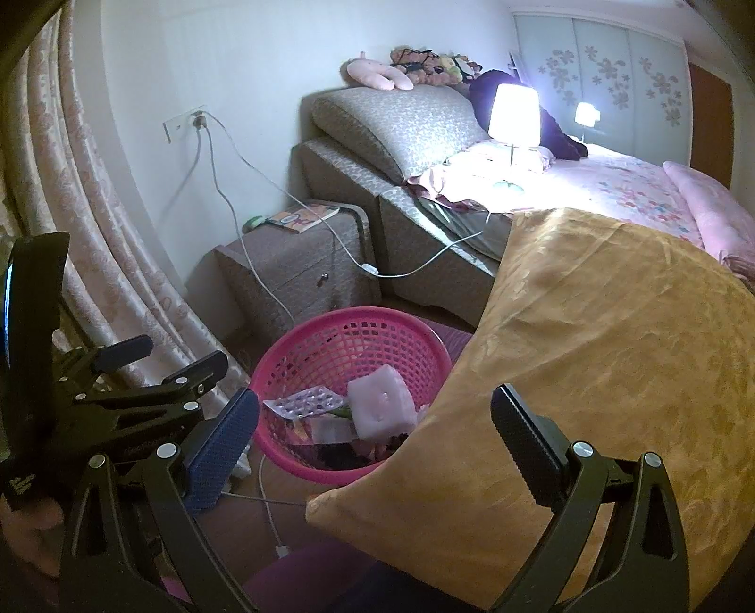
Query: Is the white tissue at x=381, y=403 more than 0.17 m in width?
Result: no
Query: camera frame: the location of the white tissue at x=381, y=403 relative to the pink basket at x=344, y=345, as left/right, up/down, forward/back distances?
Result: 0.045 m right, 0.061 m down, 0.043 m back
